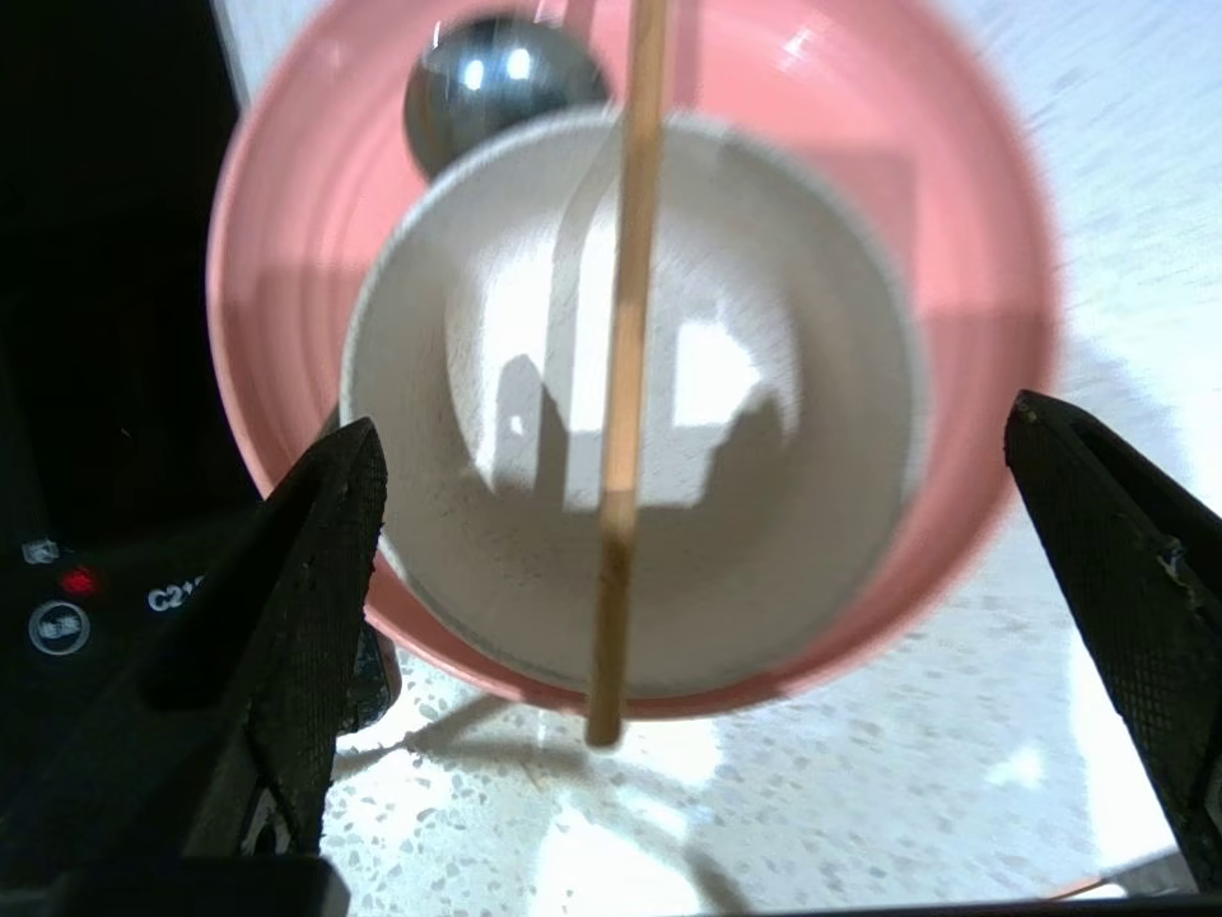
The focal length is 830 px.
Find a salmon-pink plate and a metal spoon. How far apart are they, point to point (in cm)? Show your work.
Salmon-pink plate: pixel (849, 80), depth ~ 21.1 cm
Metal spoon: pixel (504, 71), depth ~ 18.8 cm
Difference across the image ~ 8.5 cm
Depth difference = 21.1 - 18.8 = 2.3 cm
Total distance = sqrt(difference across the image**2 + depth difference**2) = sqrt(8.5**2 + 2.3**2) = 8.8 cm
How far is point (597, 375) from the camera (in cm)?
21.0
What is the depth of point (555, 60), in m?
0.19
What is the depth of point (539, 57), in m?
0.19
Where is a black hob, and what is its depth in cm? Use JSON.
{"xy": [40, 492], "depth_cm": 19.9}
